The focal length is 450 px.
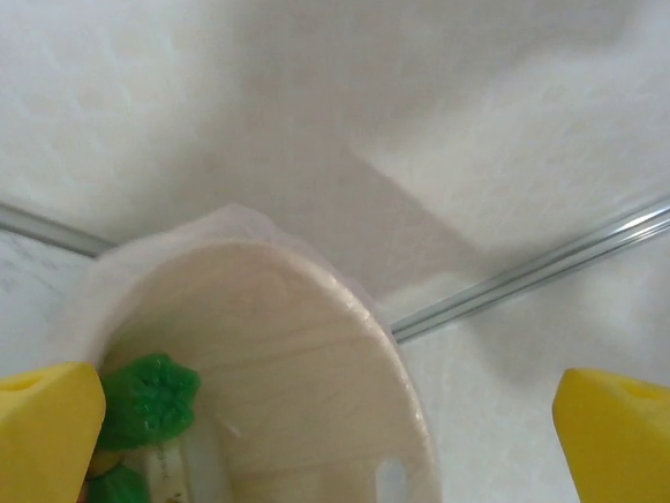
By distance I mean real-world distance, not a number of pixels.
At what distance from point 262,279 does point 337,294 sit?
59 mm

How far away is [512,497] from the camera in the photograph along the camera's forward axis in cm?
64.4

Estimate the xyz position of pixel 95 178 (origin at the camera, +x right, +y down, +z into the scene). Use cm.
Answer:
(-25.5, -7.8, 47.1)

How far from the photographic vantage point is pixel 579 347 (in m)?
0.650

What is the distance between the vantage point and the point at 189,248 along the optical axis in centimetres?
25.4

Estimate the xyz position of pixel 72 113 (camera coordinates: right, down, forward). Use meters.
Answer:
(-0.238, -0.125, 0.398)

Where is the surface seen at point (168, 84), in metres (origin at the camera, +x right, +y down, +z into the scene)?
(-0.144, -0.144, 0.384)

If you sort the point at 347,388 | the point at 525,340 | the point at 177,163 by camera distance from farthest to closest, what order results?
the point at 525,340, the point at 177,163, the point at 347,388

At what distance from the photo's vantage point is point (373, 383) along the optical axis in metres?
0.368

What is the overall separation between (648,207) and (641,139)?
0.525ft

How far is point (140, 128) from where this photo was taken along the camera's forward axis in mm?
421

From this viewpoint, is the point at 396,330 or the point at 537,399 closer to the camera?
the point at 537,399

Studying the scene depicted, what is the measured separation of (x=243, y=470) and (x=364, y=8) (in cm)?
42.0

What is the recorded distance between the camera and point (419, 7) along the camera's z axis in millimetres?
347

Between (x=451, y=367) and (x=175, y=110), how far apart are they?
60.8cm

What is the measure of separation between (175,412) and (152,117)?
0.265 meters

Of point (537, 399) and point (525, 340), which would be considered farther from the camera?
point (525, 340)

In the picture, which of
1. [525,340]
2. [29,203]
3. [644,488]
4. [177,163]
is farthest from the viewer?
[525,340]

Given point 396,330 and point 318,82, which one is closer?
point 318,82

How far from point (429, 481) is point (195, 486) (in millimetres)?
189

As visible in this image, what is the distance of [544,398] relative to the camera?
2.164 ft

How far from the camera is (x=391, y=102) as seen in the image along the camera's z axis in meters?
0.422

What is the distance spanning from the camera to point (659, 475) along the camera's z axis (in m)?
0.068
